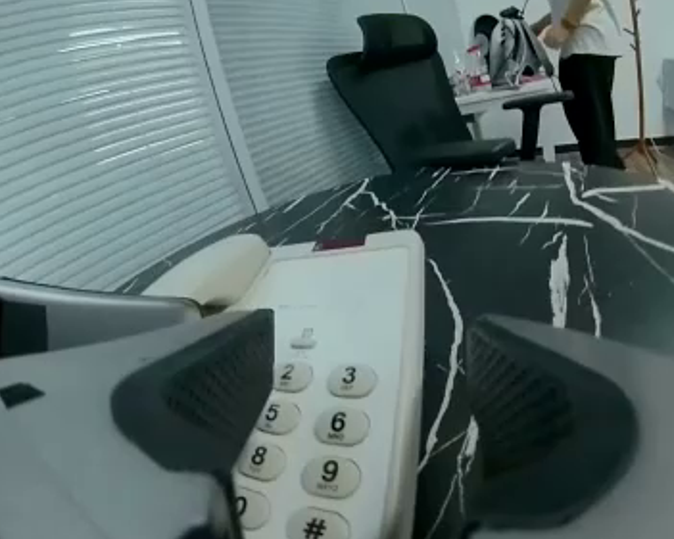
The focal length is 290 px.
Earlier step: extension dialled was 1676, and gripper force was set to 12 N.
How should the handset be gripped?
Gently, around its middle
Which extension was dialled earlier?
Extension 1676
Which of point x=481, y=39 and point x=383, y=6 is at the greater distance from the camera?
point x=481, y=39
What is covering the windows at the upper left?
Those are closed horizontal blinds.
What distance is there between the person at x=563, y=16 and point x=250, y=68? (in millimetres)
1287
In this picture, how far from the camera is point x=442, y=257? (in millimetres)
257
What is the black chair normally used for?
Sitting at a desk
